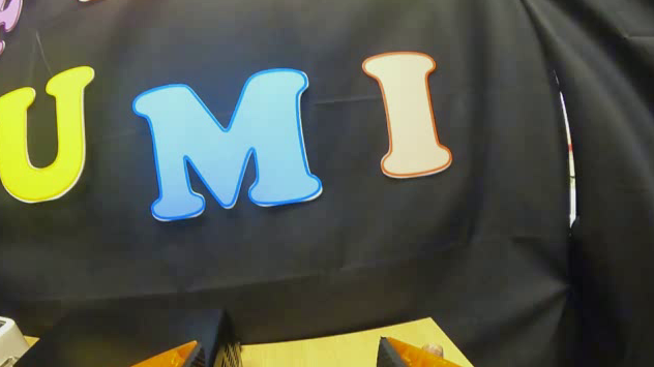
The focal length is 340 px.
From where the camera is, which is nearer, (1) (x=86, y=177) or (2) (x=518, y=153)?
(1) (x=86, y=177)

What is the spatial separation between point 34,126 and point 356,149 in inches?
28.04

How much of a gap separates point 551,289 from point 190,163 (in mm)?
902

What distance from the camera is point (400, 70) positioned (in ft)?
2.132

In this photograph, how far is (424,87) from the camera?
661 mm

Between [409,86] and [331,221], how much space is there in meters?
0.356

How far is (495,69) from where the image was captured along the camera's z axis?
67.1cm

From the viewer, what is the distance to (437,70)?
664mm

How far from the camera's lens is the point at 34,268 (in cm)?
52.4

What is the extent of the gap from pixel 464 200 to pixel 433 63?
343 mm

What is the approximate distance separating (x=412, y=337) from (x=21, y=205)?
3.104 feet

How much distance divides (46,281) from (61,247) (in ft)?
0.393

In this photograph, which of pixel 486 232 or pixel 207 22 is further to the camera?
pixel 486 232

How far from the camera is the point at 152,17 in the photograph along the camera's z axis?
1.796 feet

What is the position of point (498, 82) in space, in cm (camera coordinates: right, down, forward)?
(40.3, -27.1, 67.1)

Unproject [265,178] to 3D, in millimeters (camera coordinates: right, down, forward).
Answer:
(-115, -12, 621)

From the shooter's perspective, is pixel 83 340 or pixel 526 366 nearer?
pixel 83 340

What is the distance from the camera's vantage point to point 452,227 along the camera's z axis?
698mm

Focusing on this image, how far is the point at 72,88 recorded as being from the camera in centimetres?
52.7

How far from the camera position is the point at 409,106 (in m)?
0.659

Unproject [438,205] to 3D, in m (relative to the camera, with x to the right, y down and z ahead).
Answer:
(0.240, 0.049, 0.687)
